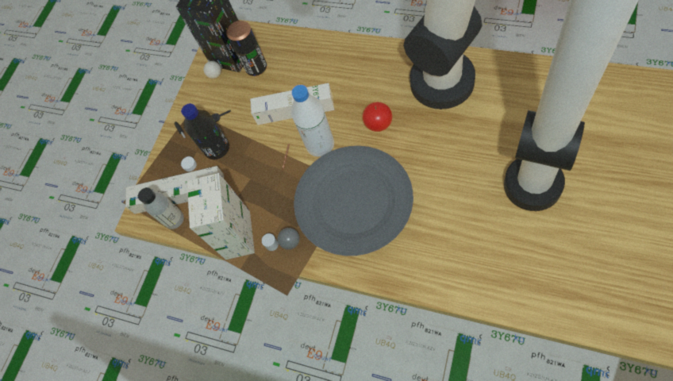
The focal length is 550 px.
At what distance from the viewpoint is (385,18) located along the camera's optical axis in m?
2.153

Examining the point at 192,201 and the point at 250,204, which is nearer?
the point at 192,201

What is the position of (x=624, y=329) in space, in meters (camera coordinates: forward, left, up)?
(0.921, -0.483, -0.232)

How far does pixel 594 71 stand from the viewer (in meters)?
0.635

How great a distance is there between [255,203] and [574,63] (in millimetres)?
694

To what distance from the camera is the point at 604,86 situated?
3.662 ft

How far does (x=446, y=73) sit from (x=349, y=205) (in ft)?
1.030

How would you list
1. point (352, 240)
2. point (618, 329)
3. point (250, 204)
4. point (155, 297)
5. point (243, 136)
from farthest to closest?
point (155, 297), point (243, 136), point (250, 204), point (352, 240), point (618, 329)

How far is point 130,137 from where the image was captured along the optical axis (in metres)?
2.118

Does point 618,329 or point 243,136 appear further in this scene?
point 243,136

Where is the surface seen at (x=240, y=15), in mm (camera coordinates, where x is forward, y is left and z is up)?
(2289, 397, 727)

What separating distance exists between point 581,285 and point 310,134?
1.850 feet

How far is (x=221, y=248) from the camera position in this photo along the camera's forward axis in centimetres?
103.9

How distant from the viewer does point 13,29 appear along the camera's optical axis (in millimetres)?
2485

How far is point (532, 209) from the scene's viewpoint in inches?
40.28

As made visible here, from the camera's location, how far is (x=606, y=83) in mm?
1118

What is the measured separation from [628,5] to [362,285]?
656mm
